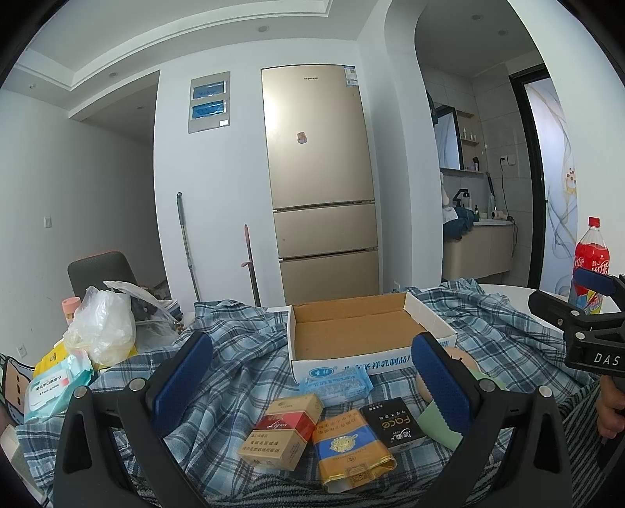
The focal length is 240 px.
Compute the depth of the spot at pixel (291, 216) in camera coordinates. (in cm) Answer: 115.4 cm.
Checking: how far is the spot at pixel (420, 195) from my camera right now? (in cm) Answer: 128.1 cm.
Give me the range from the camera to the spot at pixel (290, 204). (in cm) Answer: 114.2 cm.
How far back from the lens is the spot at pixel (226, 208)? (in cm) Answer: 158.3 cm.
